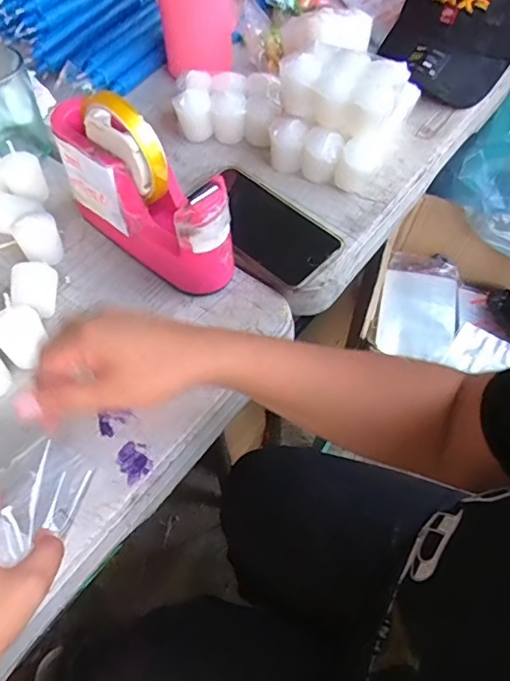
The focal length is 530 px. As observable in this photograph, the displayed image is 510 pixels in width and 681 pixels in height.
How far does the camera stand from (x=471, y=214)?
2.455ft

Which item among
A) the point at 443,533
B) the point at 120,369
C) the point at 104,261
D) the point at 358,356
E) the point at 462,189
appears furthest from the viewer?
the point at 462,189

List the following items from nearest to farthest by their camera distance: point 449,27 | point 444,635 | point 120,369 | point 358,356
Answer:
point 444,635 → point 120,369 → point 358,356 → point 449,27

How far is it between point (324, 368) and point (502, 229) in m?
0.52

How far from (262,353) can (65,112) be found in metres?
0.28

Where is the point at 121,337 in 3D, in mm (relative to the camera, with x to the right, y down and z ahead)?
(-83, -1, 332)

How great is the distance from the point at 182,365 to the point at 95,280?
21.1cm

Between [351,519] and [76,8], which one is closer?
[351,519]

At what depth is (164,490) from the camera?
1.362ft

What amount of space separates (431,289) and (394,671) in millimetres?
654

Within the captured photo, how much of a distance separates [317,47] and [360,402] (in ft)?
1.23

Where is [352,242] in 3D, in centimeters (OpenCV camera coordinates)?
(9.6, -9.5, 51.7)

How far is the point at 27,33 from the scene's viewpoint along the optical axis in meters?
0.64

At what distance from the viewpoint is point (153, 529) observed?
1.06 m

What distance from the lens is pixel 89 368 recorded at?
326 millimetres

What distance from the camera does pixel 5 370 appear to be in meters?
0.43

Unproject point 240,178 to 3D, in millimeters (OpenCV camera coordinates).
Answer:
(-14, -165, 545)

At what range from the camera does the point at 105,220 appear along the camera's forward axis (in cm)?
50.4

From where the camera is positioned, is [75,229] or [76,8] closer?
[75,229]

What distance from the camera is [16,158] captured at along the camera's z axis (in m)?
0.53

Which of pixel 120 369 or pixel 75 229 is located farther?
pixel 75 229

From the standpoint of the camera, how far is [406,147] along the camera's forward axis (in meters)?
0.58

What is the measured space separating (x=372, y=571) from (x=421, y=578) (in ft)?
0.90
